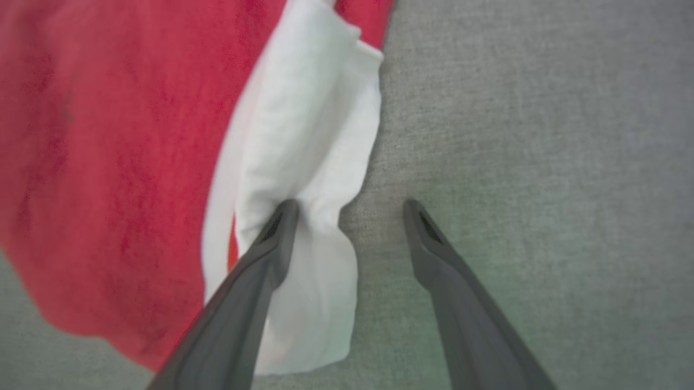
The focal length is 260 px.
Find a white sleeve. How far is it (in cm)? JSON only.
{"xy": [308, 135], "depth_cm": 10.2}
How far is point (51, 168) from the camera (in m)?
0.124
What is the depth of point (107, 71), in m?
0.120
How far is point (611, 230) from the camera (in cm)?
9.5
